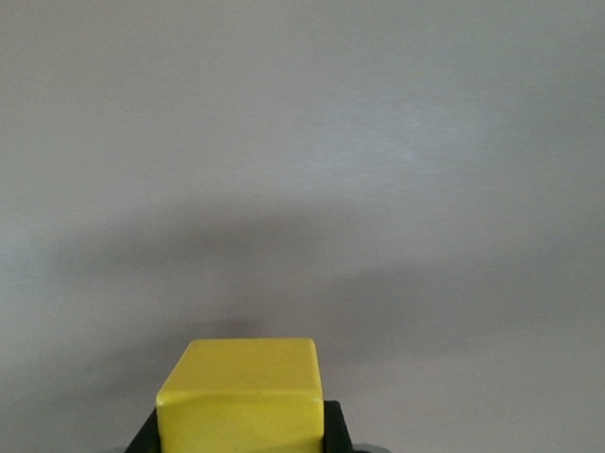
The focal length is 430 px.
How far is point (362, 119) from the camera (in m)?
0.229
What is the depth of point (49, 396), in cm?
26.2
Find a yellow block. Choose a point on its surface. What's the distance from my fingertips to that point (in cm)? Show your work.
Where the fingertips would meet: at (247, 422), depth: about 16.4 cm
Yellow block: at (240, 403), depth: about 12.4 cm
Forward = object depth - fingertip depth = 12.4 - 16.4 = -4.0 cm
Right of the fingertips: about 0.1 cm
Down from the fingertips: about -2.0 cm
Distance = sqrt(forward^2 + right^2 + down^2) = sqrt((-4.0)^2 + 0.1^2 + (-2.0)^2) = 4.5 cm
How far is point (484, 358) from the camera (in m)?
0.245
